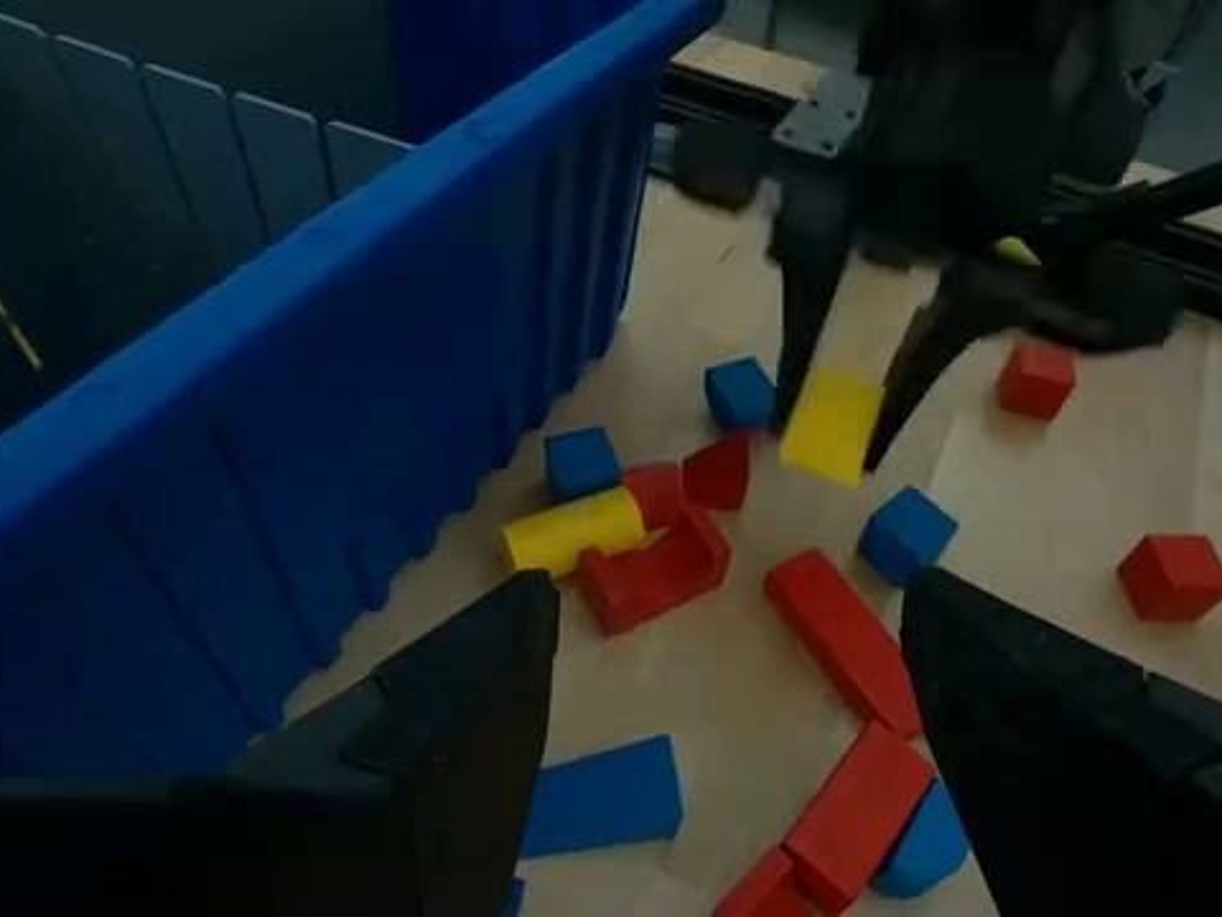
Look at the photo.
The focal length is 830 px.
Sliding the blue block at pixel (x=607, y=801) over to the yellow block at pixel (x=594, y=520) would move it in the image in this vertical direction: up.
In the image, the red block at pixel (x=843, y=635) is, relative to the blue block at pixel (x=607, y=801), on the right.
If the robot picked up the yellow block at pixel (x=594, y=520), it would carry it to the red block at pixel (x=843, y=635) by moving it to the right in the frame.
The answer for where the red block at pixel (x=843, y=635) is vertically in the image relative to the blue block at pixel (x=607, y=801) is up.
